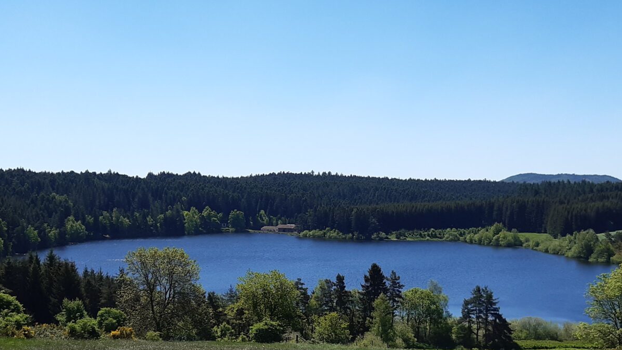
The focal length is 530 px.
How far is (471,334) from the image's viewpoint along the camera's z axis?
7374 cm

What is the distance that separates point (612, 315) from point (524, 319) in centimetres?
2929

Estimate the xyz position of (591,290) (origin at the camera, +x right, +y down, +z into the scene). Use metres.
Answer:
(28.08, 11.58, 51.73)

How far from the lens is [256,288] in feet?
181

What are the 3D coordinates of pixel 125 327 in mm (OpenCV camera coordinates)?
(-13465, 11167, 38884)

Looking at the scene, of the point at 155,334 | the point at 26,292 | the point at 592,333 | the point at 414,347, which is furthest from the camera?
the point at 26,292

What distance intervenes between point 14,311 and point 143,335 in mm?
14006

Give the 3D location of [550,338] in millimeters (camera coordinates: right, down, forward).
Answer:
(34144, 23386, 73409)

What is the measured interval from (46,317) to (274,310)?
40924mm

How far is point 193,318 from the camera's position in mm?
51280

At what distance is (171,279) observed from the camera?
56450 millimetres

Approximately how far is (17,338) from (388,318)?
53.0 metres

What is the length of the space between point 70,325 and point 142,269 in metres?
21.3

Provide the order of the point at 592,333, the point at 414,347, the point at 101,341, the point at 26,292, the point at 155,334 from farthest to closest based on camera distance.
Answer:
the point at 26,292 > the point at 414,347 > the point at 592,333 > the point at 155,334 > the point at 101,341

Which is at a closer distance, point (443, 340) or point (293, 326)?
point (293, 326)

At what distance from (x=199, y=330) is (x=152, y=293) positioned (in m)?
13.3

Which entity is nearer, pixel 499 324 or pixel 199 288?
pixel 199 288

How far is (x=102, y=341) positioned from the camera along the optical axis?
29114mm

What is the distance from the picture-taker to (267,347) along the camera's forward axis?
30.2m

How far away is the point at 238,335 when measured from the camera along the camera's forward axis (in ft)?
159

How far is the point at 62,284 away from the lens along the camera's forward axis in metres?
75.8

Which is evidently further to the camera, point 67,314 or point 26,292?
point 26,292

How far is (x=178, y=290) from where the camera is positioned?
56.7m
